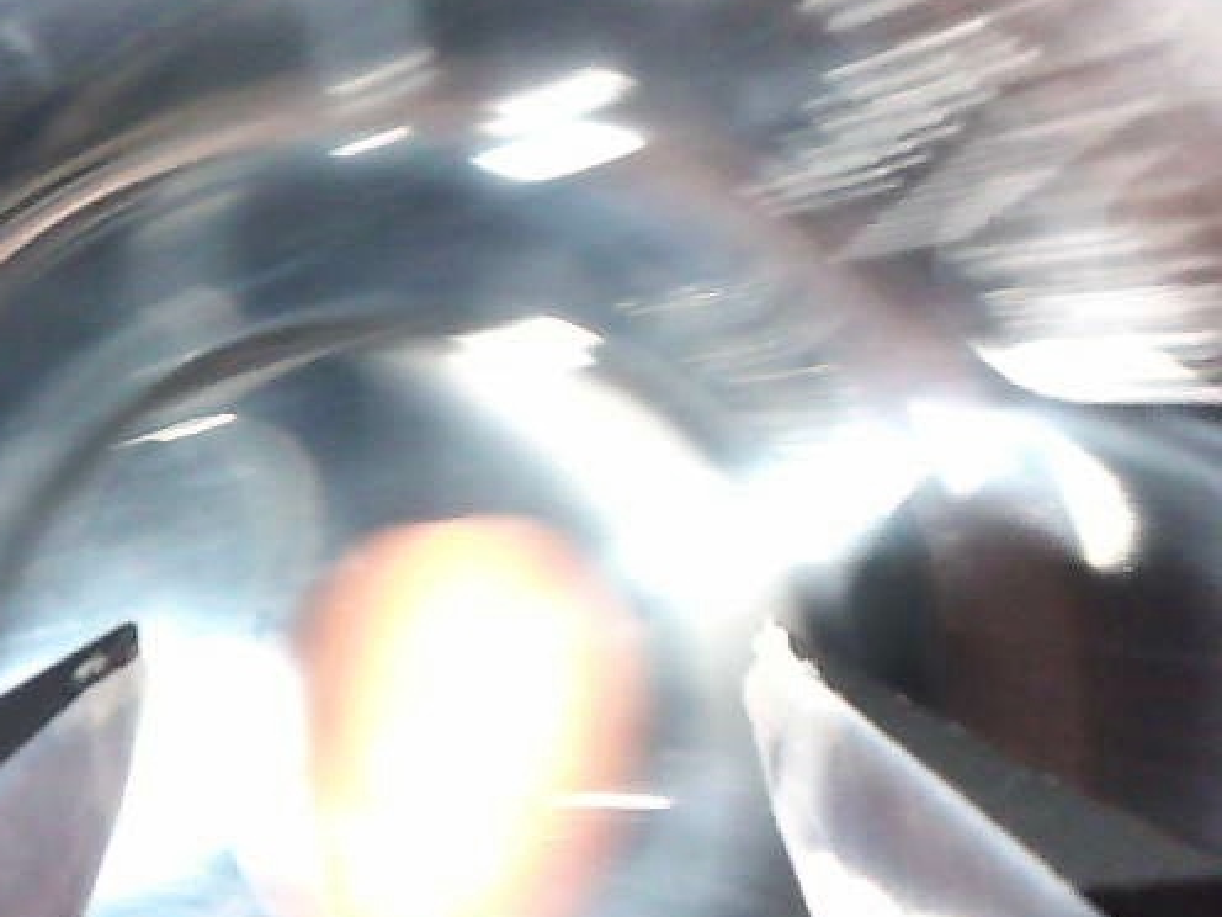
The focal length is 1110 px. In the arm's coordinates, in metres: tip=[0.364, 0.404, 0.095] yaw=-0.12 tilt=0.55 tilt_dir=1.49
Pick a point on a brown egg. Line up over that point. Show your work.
Brown egg: pixel (469, 656)
Spot straight below the gripper: (454, 649)
Gap right in the image: about 0.002 m
Gap up in the image: about -0.001 m
Image right, in the arm's axes = (cos(yaw), sin(yaw)) = (cos(-0.12), sin(-0.12)) = (0.993, -0.120)
Image up, in the arm's axes = (-sin(yaw), cos(yaw)) = (0.120, 0.993)
Move = gap right * image right + gap up * image up = 0.002 * (0.993, -0.120) + (-0.001) * (0.120, 0.993) = (0.002, -0.001) m
Target = tip + move = (0.364, 0.404) + (0.002, -0.001) = (0.366, 0.403) m
Distance to move = sqrt(0.002^2 + (-0.001)^2) = 0.002 m
Already lined up (within 0.02 m)? 0.002 < 0.02, so yes
